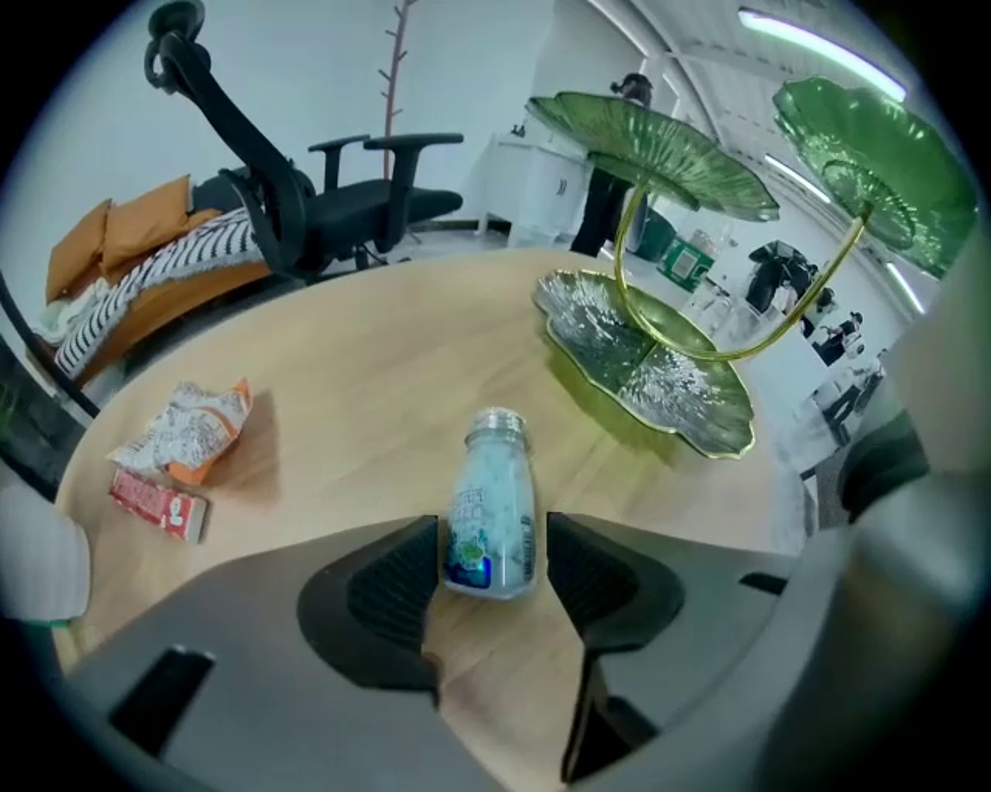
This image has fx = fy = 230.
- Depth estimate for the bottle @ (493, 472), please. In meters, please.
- Depth: 0.097 meters.
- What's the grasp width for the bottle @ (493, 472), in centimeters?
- It's about 3.7 centimeters across.
